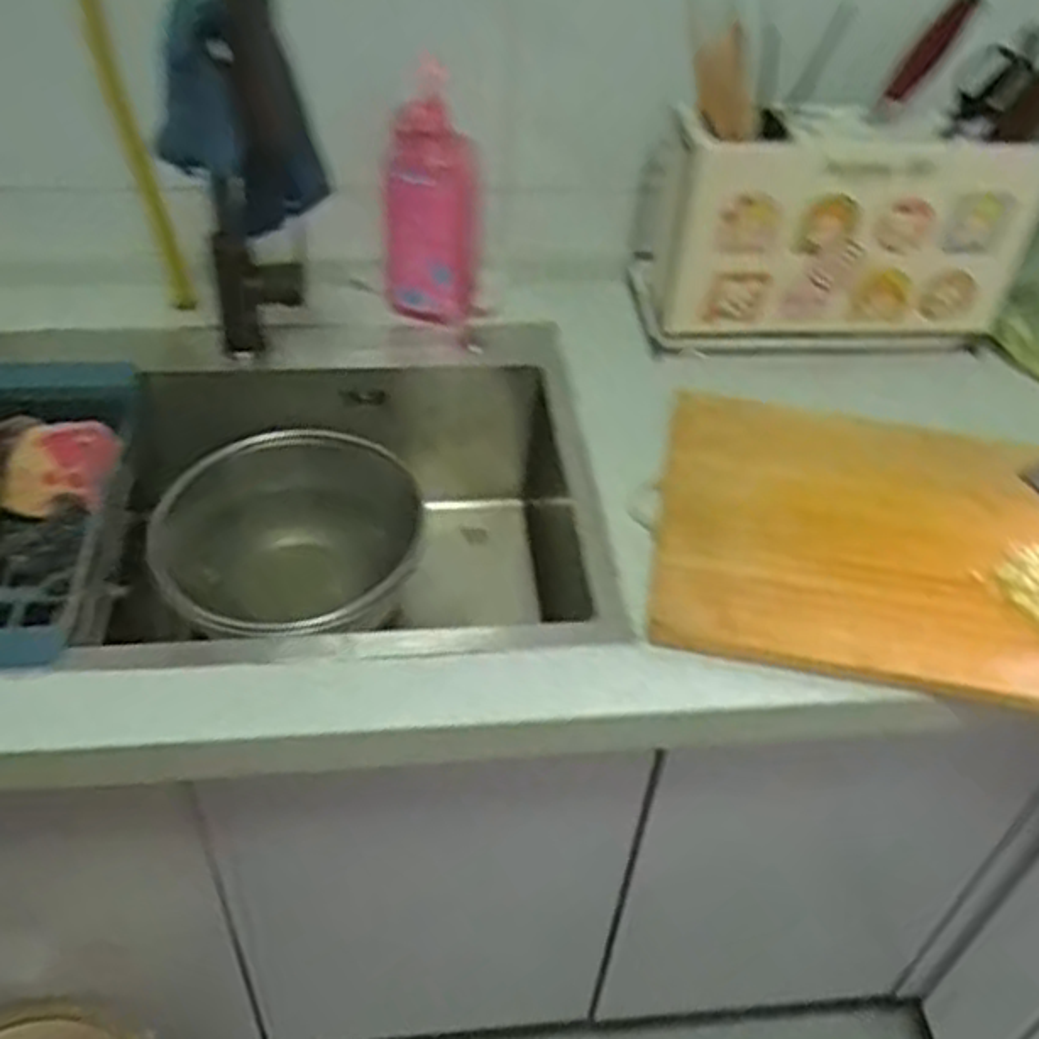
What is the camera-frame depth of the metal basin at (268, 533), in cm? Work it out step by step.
Edge pixels: (146, 533), (422, 533)
Actual span across the view ~ 28.0 cm
Span in pixels = 422 - 146 = 276 px
Focal length ~ 1040 px
Distance from the camera = focal length * actual span / span in pixels = 1040 * 28.0 / 276 = 105.5 cm
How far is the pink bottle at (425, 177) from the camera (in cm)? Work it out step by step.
Edge pixels: (431, 60), (431, 322)
Actual span across the view ~ 26.5 cm
Span in pixels = 322 - 60 = 262 px
Distance from the camera = focal length * actual span / span in pixels = 1040 * 26.5 / 262 = 105.2 cm
